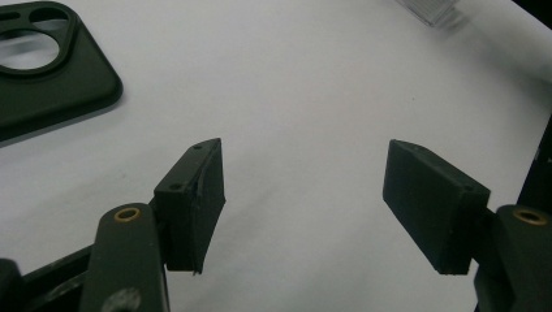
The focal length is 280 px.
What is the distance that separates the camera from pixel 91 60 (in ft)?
0.52

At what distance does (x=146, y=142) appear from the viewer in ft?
0.52

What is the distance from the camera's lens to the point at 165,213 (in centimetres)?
7.2

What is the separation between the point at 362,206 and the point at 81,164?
0.16 meters

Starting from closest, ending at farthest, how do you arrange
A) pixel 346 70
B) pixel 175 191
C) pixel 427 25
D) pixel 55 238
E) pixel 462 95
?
pixel 175 191, pixel 55 238, pixel 346 70, pixel 462 95, pixel 427 25

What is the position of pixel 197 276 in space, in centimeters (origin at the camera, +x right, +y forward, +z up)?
(-3.8, 13.5, -5.8)

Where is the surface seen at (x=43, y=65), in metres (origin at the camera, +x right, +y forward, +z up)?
(-0.133, 0.160, 0.052)

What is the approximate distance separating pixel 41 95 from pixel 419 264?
0.23 m

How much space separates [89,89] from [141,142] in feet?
0.13

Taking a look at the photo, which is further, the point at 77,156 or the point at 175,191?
the point at 77,156

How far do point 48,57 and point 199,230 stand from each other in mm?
160

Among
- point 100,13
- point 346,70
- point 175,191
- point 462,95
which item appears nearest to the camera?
point 175,191

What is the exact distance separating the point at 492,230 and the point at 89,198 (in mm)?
158

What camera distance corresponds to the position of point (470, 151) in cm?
23.9

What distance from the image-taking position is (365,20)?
0.28 metres

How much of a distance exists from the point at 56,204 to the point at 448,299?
0.720 feet

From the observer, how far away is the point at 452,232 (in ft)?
0.24

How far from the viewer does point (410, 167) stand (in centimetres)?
9.2

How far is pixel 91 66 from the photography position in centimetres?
15.8

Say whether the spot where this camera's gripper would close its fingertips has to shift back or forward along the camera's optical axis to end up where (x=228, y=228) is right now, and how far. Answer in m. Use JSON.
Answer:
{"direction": "forward", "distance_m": 0.038}

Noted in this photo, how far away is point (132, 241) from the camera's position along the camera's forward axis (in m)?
0.06

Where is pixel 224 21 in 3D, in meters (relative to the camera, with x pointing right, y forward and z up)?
(-0.041, 0.222, 0.107)

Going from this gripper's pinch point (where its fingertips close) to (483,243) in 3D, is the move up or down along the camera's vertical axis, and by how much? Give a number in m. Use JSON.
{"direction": "down", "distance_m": 0.020}

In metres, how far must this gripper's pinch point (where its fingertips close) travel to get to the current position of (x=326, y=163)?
0.08

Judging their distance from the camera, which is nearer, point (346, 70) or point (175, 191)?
point (175, 191)

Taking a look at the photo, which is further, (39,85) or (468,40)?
(468,40)

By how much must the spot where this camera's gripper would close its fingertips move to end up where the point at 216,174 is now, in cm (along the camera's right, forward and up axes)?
(-3.1, -1.3, -0.5)
